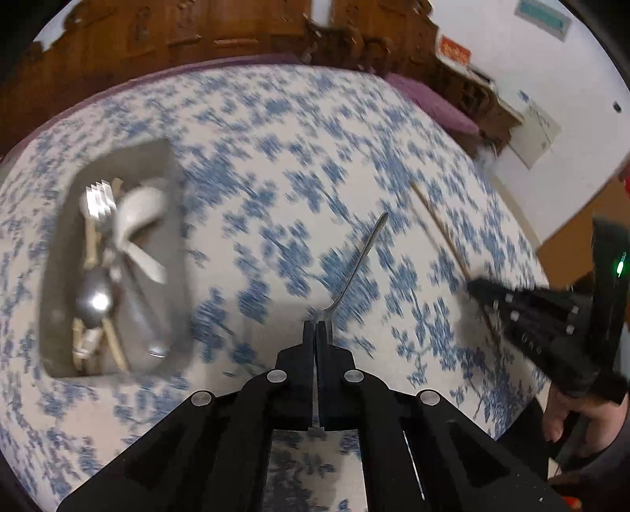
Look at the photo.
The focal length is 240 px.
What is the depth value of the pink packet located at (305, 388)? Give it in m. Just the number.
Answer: pink packet not found
Based on this photo, what's the distance between the surface at (209, 281) and the surface at (135, 187)? Give it in m. Just the number.
Answer: 0.15
depth from camera for the metal spoon located at (356, 263)
Give it in m. Just the number.
Answer: 0.21
